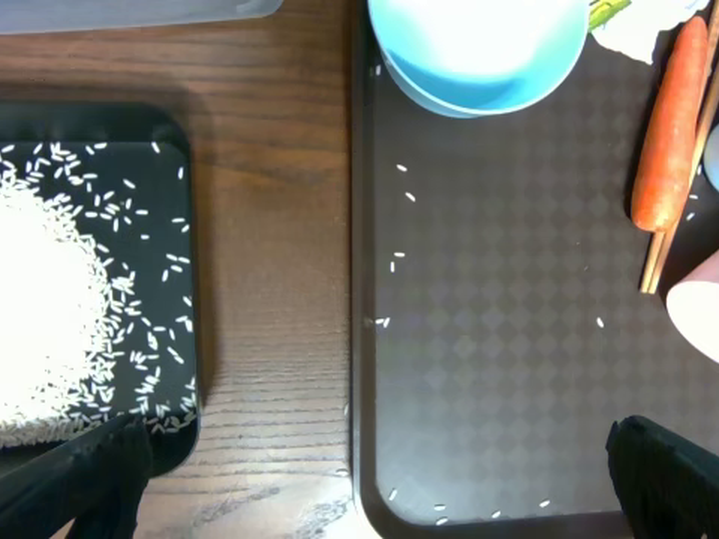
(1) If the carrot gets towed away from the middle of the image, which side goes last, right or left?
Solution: left
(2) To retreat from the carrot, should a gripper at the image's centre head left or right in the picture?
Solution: left
